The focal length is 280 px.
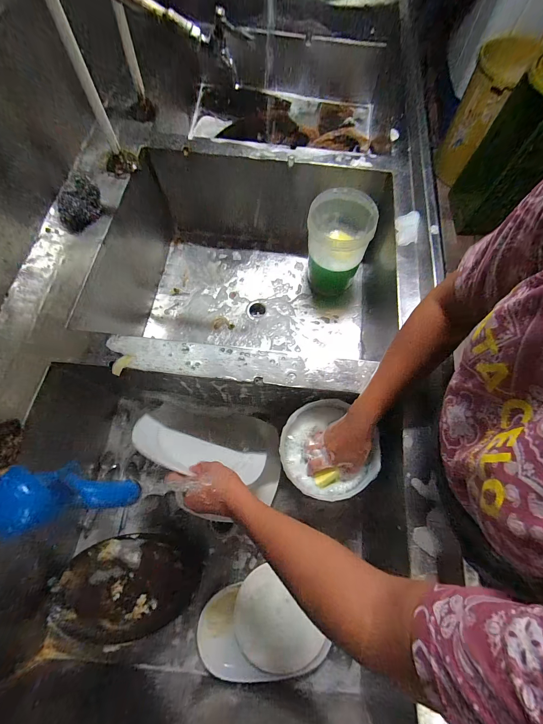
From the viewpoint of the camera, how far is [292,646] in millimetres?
505

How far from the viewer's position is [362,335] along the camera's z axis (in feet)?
2.645

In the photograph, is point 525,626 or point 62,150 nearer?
point 525,626

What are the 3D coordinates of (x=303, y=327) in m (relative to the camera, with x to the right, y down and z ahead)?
(0.099, -0.096, 0.830)

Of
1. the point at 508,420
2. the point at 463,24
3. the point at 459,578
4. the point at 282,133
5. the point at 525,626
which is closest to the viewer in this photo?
the point at 525,626

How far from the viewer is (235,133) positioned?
3.519 ft

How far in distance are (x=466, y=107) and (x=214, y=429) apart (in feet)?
7.743

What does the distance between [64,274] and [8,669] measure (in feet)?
2.299

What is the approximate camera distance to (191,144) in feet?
2.401

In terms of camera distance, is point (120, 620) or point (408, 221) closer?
point (120, 620)

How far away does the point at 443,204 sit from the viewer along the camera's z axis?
75.17 inches

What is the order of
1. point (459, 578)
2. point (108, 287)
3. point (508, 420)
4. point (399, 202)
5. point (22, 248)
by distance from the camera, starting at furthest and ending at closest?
1. point (108, 287)
2. point (399, 202)
3. point (22, 248)
4. point (459, 578)
5. point (508, 420)

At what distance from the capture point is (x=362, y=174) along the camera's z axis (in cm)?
72.1

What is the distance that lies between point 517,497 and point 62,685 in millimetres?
744

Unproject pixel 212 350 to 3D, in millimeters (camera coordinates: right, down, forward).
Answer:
(-100, -18, 509)

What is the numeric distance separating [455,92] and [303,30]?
147.7cm

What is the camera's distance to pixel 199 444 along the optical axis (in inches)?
21.92

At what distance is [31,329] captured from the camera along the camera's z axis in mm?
528

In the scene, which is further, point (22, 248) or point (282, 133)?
point (282, 133)

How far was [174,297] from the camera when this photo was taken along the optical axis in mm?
874

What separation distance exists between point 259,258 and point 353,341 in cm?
40.1

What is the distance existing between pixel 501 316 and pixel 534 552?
0.171 metres

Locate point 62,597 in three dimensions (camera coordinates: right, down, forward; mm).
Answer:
(-380, 434, 525)
